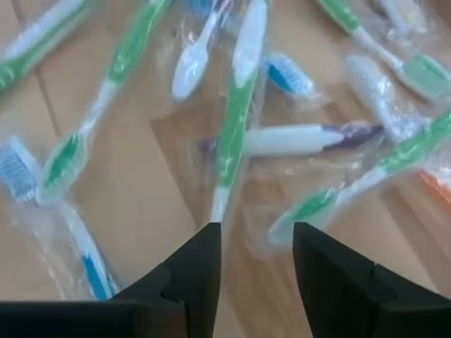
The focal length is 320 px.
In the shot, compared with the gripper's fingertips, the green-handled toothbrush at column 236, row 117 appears higher.
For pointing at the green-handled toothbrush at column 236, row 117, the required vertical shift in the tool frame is up.
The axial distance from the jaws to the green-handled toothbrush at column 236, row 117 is 6.1 cm.
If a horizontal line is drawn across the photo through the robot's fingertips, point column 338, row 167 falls above it.
